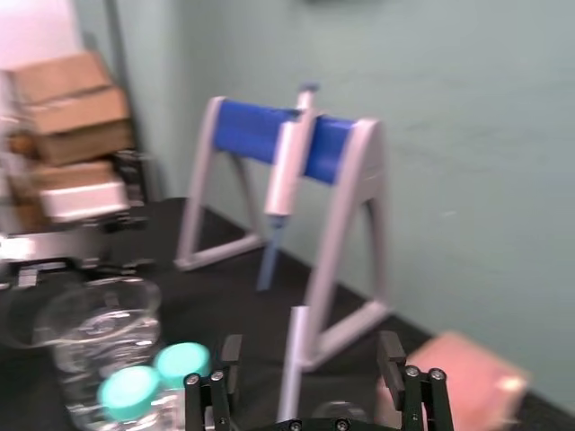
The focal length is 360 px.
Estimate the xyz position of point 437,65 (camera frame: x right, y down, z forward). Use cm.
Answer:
(25.9, -27.6, 62.4)

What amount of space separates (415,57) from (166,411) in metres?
0.672

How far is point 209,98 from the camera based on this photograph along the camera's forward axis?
1.200 meters

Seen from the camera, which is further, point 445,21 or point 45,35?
point 45,35

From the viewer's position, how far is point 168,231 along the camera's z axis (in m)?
0.714

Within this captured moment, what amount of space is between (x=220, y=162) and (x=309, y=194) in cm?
46.1

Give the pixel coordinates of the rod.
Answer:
(294,360)

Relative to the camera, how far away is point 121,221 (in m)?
0.463

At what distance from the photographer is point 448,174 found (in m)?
0.660

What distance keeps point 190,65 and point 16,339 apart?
106.6 centimetres

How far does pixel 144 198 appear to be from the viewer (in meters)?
1.297

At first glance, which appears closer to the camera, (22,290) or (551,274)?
(22,290)

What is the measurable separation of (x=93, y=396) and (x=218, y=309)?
0.679 feet

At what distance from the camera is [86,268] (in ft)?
1.285

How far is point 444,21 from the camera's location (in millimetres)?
596

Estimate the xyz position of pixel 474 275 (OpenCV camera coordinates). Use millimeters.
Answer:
(353, 104, 674)

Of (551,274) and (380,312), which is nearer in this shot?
(380,312)

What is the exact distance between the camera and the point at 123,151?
5.594ft
